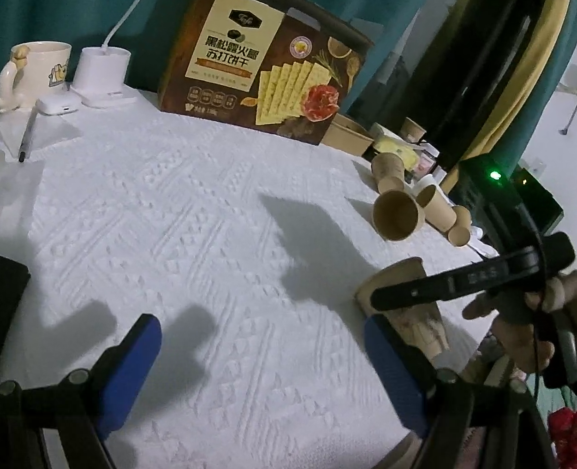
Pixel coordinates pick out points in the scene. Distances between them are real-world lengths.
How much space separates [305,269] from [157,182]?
0.17 metres

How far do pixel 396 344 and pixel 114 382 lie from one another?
95 mm

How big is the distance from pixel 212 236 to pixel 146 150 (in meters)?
0.14

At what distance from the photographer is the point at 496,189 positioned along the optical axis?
0.576ft

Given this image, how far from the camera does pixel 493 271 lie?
15.5 cm

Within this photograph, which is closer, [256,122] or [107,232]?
[107,232]

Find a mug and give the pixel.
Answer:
(38, 68)

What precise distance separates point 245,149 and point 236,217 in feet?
0.55

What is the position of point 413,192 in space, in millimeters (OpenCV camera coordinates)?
(302, -100, 632)

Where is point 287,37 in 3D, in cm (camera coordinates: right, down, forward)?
(0.6, -31.3, 37.2)

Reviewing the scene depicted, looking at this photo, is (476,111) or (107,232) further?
(476,111)

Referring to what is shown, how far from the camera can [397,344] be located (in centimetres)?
9.1

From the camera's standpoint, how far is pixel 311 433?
0.491 ft

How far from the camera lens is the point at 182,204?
24.8cm

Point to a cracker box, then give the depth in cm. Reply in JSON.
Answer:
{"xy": [264, 63], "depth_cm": 39.4}

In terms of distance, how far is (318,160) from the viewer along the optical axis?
508 millimetres

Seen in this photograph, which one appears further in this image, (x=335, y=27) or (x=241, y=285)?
(x=335, y=27)

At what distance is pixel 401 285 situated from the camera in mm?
208

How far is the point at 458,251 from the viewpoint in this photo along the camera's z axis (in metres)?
0.54
